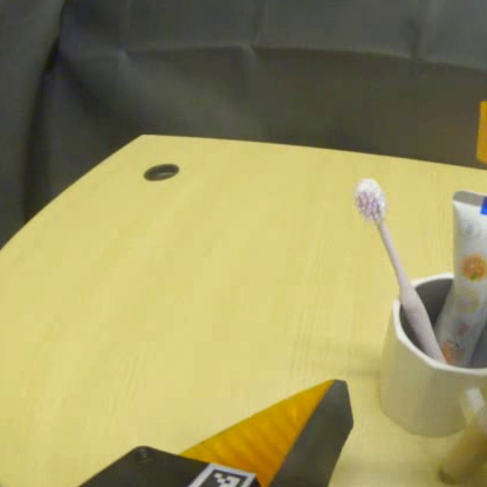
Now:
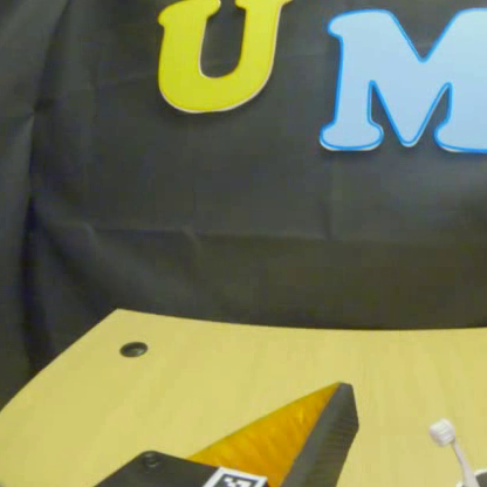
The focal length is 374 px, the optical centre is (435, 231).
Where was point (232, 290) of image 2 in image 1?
[288, 111]
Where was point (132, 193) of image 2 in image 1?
[188, 10]
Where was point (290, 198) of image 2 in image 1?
[381, 17]
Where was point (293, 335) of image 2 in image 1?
[354, 161]
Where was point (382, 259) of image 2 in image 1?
[466, 92]
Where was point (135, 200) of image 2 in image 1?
[190, 16]
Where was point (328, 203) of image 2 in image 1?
[422, 27]
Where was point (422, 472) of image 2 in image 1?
out of view
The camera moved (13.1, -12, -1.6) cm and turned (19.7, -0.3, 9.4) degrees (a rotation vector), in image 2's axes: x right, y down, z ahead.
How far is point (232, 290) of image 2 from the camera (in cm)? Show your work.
Same point in image 1: (288, 111)
Lens distortion: too large to triangulate
Depth by eye ≈ 68.6 cm
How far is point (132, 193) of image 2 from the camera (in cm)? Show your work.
Same point in image 1: (188, 10)
Lens distortion: too large to triangulate
Depth by eye ≈ 62.1 cm
